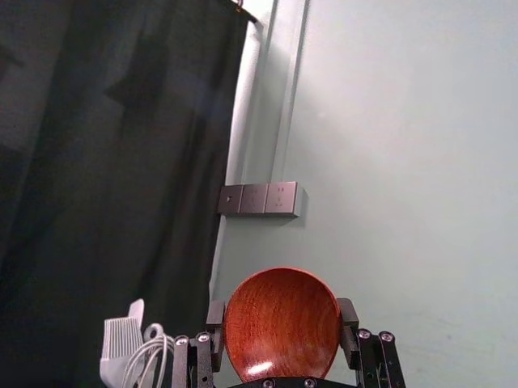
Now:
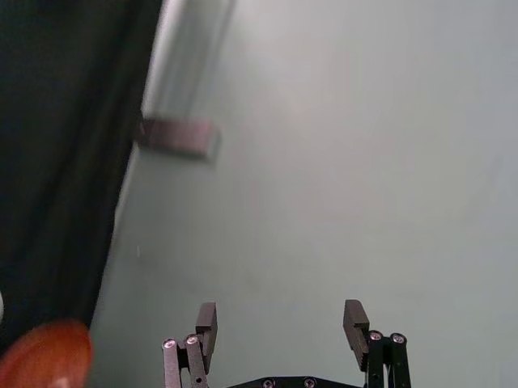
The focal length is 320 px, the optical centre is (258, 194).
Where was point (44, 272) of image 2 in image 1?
hidden
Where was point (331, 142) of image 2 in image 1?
[428, 181]
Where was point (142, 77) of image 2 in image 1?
[223, 151]
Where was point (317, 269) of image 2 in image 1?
[445, 321]
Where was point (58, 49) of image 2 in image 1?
[156, 138]
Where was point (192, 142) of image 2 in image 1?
[280, 203]
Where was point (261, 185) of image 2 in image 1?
[359, 236]
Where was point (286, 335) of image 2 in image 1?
out of view
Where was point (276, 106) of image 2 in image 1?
[359, 156]
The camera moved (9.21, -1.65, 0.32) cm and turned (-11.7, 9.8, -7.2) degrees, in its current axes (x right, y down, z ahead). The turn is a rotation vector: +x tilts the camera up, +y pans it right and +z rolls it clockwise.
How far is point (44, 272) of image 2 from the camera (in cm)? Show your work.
Same point in image 1: hidden, so can't triangulate
Estimated depth ≈ 83.5 cm
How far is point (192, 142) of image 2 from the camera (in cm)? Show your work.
Same point in image 1: (280, 203)
Lens distortion: small
Without the rotation = (280, 203) rotated by (11.7, -9.8, 7.2) degrees = (228, 136)
Disparity in x = 228 - 192 = 36 px
Pixels from centre = 228 - 258 = -30 px
Depth = (focal length × move right - pixels from centre × move ahead) / disparity = (320 × 9.21 - (-30) × 0.32) / 36 = (2947.2 - (-9.6)) / 36 = 2956.8 / 36 = 82.1 cm
